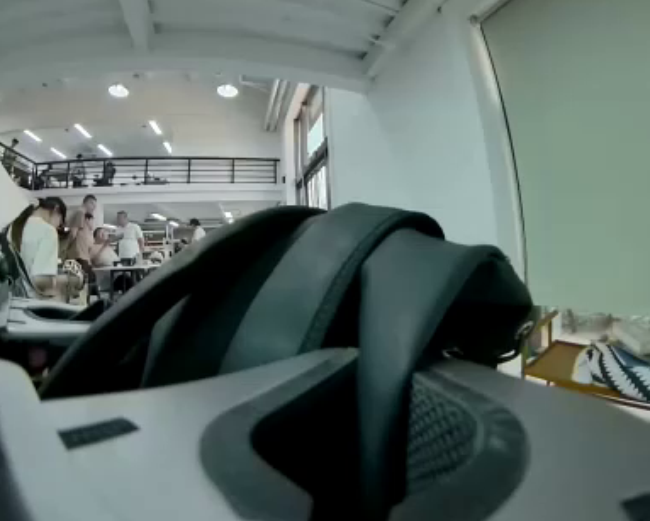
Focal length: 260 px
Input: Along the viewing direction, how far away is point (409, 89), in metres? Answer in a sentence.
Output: The range from the camera to point (409, 89) is 1.543 metres.
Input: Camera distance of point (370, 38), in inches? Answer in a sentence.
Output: Point (370, 38) lies at roughly 64.5 inches from the camera.
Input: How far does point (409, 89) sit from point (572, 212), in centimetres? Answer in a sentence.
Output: Going straight from point (572, 212) to point (409, 89) covers 139.1 centimetres.
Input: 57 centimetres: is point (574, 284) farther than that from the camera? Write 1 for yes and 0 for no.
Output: 1
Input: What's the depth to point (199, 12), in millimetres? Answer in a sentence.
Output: Point (199, 12) has a depth from the camera of 1307 millimetres.
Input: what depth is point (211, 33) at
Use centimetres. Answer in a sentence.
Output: The range from the camera to point (211, 33) is 152.8 centimetres.
